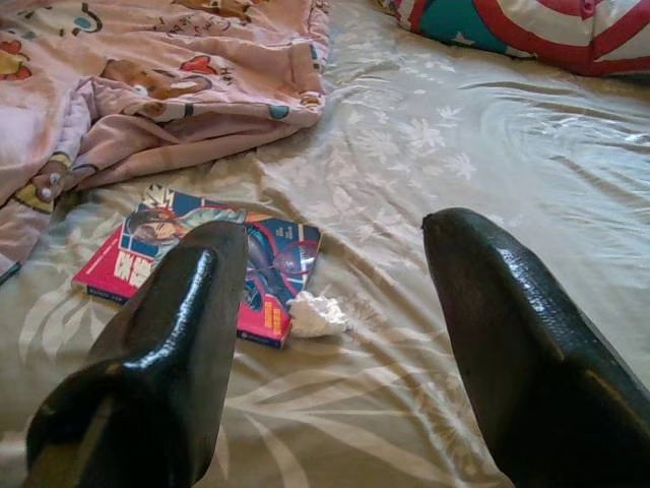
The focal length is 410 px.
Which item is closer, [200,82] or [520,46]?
[200,82]

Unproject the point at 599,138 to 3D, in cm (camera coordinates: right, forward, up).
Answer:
(49.4, 73.0, 18.8)

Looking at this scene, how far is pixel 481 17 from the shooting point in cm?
91.6

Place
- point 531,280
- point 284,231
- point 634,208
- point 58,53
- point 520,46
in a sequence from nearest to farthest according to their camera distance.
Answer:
point 531,280 < point 284,231 < point 634,208 < point 58,53 < point 520,46

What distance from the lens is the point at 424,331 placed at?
1.279 feet

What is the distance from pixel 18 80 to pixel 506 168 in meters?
0.732

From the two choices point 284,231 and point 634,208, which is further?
point 634,208

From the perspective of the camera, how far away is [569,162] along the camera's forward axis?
0.660 meters

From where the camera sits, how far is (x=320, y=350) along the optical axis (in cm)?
36.6

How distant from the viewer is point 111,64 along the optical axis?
0.647m

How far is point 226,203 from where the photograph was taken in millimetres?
478

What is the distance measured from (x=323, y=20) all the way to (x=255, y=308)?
766 mm

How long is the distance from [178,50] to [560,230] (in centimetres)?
68.8

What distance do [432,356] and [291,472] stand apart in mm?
155

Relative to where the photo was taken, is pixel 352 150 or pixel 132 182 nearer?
pixel 132 182

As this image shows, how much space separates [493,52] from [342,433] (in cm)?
95.3

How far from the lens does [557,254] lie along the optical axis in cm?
49.2

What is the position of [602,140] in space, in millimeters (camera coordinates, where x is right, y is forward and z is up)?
(498, 728, 184)

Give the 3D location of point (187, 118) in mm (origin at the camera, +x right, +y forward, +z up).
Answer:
(-173, 511, 156)

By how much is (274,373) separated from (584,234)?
1.431 feet

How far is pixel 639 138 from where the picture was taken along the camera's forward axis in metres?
0.746

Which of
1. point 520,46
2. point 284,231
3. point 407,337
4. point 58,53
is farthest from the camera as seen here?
point 520,46

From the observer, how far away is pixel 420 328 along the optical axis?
0.392 metres
